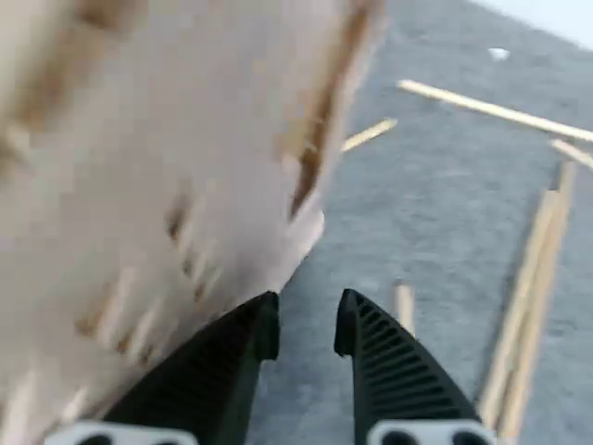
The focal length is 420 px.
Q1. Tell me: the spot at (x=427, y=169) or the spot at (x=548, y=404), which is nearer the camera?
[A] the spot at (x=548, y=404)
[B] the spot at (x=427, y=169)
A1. A

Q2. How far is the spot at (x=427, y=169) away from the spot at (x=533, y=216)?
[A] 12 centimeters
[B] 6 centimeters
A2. B

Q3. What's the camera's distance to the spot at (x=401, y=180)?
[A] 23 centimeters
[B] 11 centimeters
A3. A

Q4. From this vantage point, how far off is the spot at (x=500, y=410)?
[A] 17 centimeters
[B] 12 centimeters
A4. A

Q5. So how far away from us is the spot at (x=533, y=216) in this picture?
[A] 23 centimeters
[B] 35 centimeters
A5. A

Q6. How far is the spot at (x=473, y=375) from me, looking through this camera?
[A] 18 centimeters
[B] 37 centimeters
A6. A

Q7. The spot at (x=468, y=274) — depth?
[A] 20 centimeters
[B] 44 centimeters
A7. A

